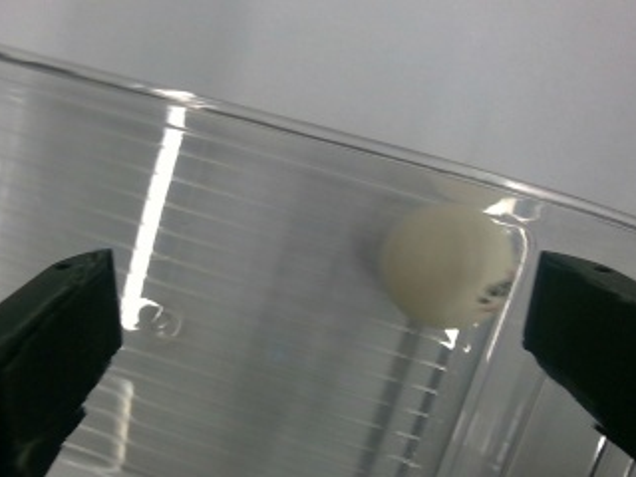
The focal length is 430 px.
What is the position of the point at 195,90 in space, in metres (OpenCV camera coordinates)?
(-0.046, -0.055, 0.157)

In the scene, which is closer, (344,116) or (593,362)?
(593,362)

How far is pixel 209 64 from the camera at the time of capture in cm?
15.6

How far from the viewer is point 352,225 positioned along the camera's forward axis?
0.164 metres

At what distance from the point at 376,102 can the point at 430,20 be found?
33 mm

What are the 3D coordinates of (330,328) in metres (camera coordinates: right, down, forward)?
(0.005, 0.036, 0.170)

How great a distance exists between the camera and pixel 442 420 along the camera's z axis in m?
0.176

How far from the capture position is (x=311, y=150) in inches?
6.31

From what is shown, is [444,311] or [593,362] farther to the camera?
[444,311]

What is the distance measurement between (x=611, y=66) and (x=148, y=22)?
165 mm

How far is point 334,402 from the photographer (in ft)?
0.574

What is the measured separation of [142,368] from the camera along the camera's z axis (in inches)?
6.85

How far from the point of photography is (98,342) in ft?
0.244

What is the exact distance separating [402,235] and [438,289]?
2.3 cm

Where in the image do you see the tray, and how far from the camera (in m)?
[12,150], 0.160 m

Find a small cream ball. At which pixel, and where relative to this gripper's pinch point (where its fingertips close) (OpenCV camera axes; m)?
(444,265), offset (0.042, 0.003, 0.041)

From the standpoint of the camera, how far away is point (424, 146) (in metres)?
0.160

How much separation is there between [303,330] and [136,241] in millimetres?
75
